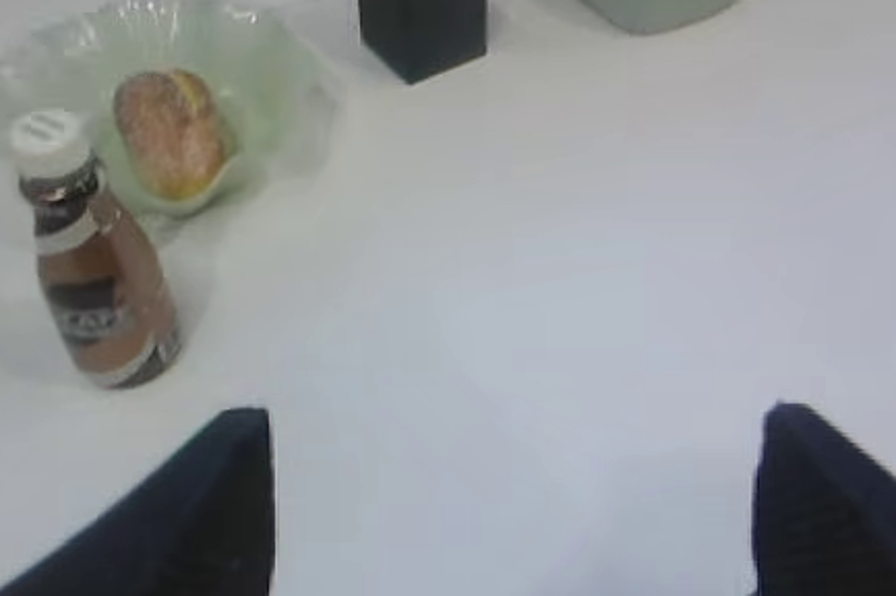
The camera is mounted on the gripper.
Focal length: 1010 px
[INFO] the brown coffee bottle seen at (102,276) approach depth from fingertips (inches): 13.8
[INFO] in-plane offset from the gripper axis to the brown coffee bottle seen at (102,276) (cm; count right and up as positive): [-19.7, -13.6]
